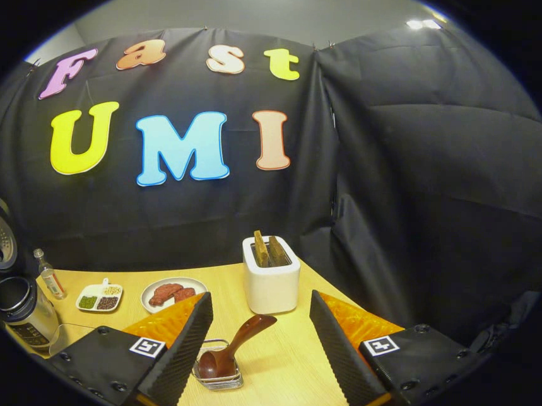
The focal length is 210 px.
Which is nearest the camera out of the dark wooden spoon at (227, 354) and pixel (324, 203)? Answer in a sentence.
Answer: The dark wooden spoon at (227, 354) and pixel (324, 203) differ in depth, and the closer of them is the dark wooden spoon at (227, 354).
which is deeper the white toaster at (270, 279) or pixel (254, 66)
Answer in a sentence.
Answer: Given the white toaster at (270, 279) and pixel (254, 66), the farther one from the lens is pixel (254, 66).
Let me know the depth of pixel (333, 258). Answer in a sentence.
Answer: Relative to the camera, pixel (333, 258) sits at a depth of 95 centimetres.
